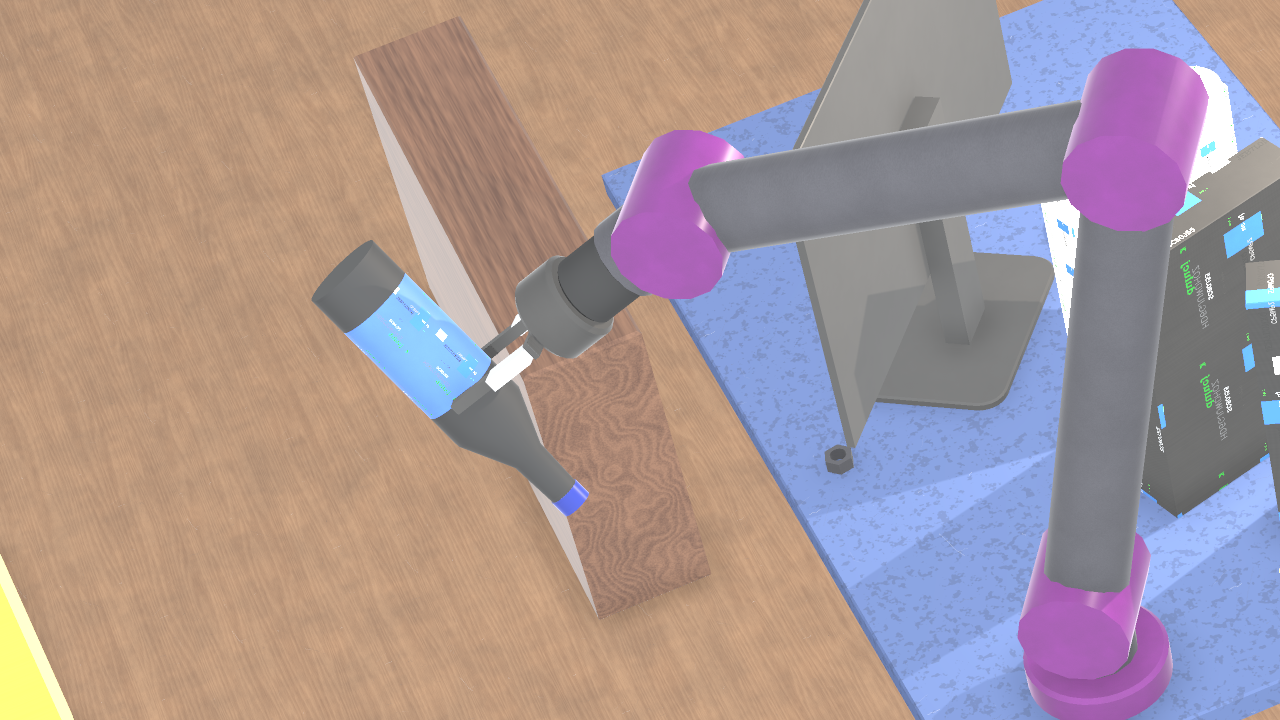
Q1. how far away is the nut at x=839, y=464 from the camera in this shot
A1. 13.0 ft

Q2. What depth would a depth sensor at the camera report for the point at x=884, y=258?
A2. 12.8 ft

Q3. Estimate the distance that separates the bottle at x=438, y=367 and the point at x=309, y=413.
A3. 5.8 ft

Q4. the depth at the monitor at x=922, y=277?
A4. 13.1 ft

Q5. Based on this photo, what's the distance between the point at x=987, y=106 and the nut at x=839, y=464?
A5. 1.4 ft

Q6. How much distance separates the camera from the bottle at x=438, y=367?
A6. 11.9 ft

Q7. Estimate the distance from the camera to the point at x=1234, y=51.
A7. 18.1 ft

